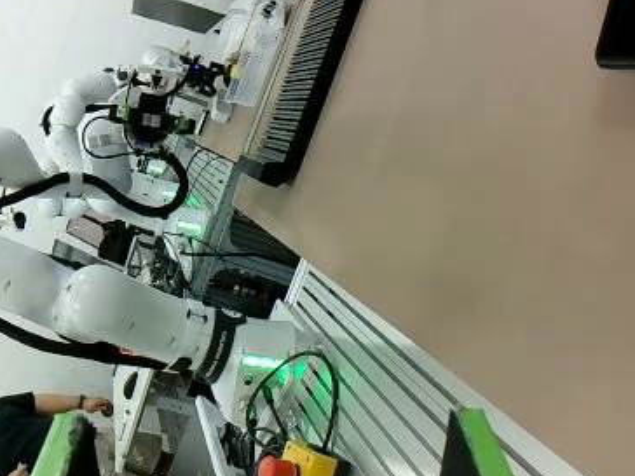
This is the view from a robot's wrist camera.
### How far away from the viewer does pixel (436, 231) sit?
503 mm.

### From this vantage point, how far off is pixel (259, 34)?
2063 mm.

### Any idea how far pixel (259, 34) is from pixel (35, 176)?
1188 mm.

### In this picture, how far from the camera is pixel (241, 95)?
2221 mm.

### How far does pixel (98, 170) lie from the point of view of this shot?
1146 mm.

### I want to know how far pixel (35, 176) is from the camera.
1082 mm.

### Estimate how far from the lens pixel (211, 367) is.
999 mm.

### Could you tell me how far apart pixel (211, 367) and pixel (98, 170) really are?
447 mm.

